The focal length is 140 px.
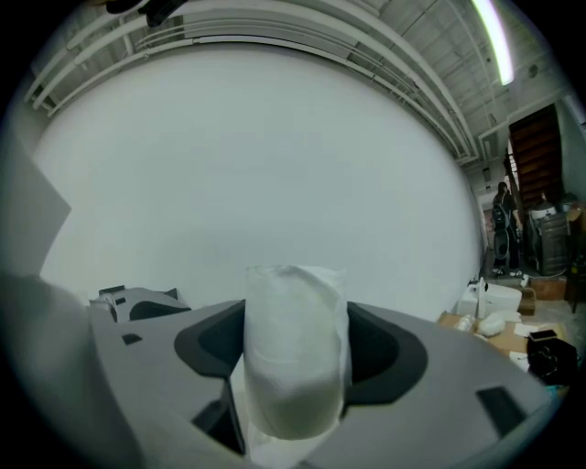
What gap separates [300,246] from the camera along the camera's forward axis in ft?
1.070

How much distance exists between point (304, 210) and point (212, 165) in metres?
0.255

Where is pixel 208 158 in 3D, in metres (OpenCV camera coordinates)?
(-0.216, -0.189, 0.288)

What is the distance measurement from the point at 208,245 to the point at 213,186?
136 millimetres

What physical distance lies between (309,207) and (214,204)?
228mm

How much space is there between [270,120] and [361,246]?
47.4cm

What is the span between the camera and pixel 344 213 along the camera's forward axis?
37.8 cm

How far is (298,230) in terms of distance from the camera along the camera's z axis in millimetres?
329

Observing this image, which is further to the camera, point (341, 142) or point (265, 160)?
point (341, 142)

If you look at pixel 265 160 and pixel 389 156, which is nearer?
pixel 265 160

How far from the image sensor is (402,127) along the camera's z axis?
587 millimetres

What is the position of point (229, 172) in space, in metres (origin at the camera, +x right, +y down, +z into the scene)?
(-0.158, -0.149, 0.299)

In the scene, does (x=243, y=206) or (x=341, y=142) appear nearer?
(x=243, y=206)

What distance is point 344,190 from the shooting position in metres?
0.390

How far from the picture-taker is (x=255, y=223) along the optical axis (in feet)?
0.996

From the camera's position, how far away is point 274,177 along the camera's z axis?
0.329 meters

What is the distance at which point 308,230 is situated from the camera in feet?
1.105

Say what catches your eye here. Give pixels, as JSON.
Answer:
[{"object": "roll", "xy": [296, 358]}]
